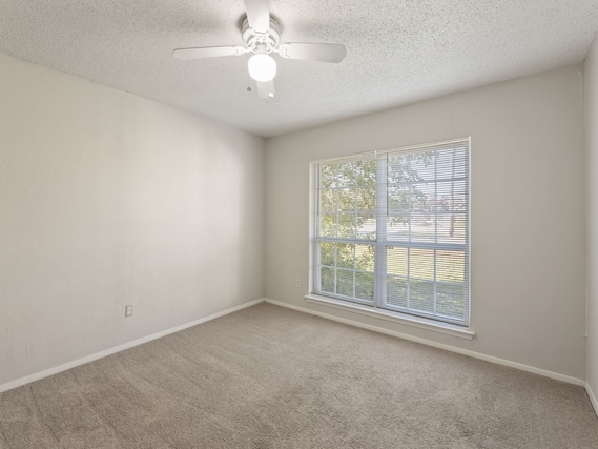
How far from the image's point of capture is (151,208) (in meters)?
3.11

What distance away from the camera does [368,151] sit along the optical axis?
3379 millimetres

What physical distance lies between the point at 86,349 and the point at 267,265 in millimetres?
2359

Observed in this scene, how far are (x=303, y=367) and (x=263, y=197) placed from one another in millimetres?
2614

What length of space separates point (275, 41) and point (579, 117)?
7.83 ft

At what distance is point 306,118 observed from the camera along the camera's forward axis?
3.50m

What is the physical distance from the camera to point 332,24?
1838 millimetres

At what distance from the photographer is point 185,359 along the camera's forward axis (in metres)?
2.66

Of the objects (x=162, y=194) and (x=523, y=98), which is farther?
(x=162, y=194)

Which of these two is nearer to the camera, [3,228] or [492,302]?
[3,228]

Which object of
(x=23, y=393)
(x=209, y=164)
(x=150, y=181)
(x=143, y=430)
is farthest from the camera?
(x=209, y=164)

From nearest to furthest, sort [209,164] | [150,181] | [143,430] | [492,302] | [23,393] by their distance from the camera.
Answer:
1. [143,430]
2. [23,393]
3. [492,302]
4. [150,181]
5. [209,164]

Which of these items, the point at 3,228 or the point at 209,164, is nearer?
the point at 3,228

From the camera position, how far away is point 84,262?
2.61m

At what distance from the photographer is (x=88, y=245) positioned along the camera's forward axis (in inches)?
104

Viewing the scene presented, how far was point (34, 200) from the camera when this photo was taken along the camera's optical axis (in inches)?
91.5

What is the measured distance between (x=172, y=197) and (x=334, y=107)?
6.86 ft

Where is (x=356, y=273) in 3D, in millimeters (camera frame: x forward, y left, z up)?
(3619, -737, -626)

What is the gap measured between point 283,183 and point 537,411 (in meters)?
3.49

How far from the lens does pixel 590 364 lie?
2.09 metres

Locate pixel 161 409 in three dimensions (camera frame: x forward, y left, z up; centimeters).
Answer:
(196, 94, -126)

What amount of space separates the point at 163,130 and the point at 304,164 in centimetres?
178

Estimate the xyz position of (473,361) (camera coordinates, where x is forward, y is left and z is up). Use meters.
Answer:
(2.60, -1.60, -1.25)
